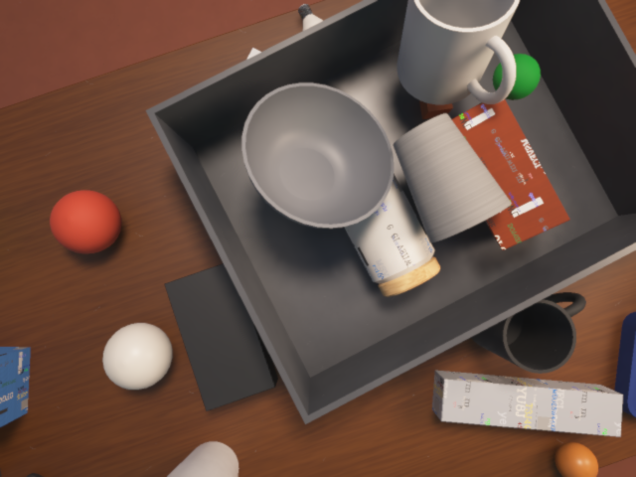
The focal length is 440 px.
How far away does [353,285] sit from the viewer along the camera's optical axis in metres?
0.49

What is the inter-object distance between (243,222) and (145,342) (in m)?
0.16

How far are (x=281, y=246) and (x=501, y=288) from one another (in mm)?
235

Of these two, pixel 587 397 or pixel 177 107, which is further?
pixel 587 397

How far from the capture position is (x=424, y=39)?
0.36m

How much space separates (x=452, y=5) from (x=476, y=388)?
1.231 ft

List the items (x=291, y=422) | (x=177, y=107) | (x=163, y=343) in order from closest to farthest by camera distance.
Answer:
(x=177, y=107) → (x=163, y=343) → (x=291, y=422)

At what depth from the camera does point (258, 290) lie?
1.459ft

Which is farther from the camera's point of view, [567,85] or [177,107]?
[567,85]

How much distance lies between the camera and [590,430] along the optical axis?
450mm

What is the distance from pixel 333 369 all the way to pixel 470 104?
0.33 m

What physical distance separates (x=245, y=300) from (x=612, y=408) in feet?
1.28

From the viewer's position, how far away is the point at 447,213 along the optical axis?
1.179ft

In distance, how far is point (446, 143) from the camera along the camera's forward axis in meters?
0.36

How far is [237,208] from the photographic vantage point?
0.49 metres

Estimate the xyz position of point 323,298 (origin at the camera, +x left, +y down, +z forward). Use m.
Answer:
(-0.006, 0.067, 0.490)

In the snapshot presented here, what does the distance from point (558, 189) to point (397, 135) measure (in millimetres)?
192

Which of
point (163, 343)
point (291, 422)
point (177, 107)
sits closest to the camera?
point (177, 107)

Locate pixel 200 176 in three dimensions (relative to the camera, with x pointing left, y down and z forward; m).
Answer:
(0.120, -0.063, 0.448)

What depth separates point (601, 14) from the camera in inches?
15.32

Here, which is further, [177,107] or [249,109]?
[249,109]

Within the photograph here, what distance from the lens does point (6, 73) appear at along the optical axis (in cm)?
120.2

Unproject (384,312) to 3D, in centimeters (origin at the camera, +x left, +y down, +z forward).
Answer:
(-7.3, 8.2, 49.0)
